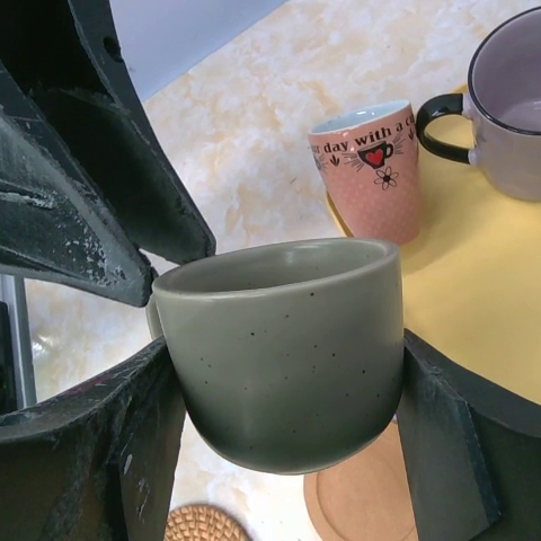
Input: The grey-green cup at column 283, row 333 less wide than 9.2 cm? Write 1 for yes and 0 for no.
Output: 1
Input: How far away from the viewer does the yellow tray at column 514, row 287 sit (cm)? A rough figure will do.
Output: approx. 29 cm
Input: the depth at the grey-green cup at column 283, row 333 (cm)? A rough figure will do.
Output: approx. 9 cm
Input: What's the z-distance of the pink cup at column 364, row 147 from the camera (cm)? A rough figure will do.
Output: approx. 26 cm
Input: Kindly provide the distance between the yellow tray at column 514, row 287 and the pink cup at column 364, row 147. [cm] A rough figure will do.
Output: approx. 14 cm
